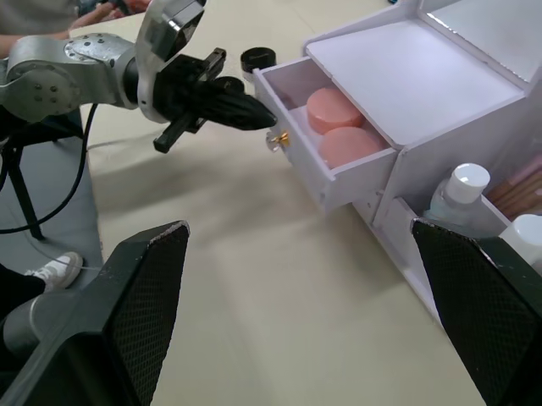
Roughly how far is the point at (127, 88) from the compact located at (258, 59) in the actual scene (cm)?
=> roughly 22.0 cm
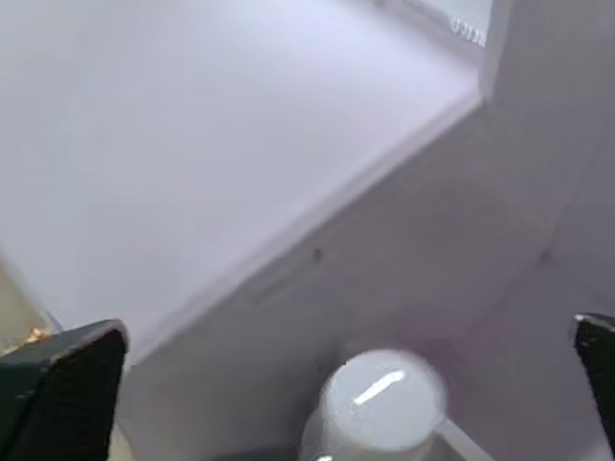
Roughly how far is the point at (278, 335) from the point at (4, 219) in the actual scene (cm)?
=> roughly 7.0 cm
